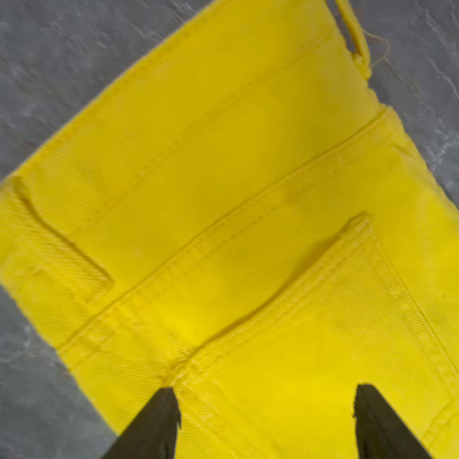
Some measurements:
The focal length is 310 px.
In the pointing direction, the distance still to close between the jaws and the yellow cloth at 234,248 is 7 cm.
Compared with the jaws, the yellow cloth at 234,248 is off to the left.
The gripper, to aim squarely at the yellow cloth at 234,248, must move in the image up.
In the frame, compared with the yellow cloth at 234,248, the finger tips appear lower.
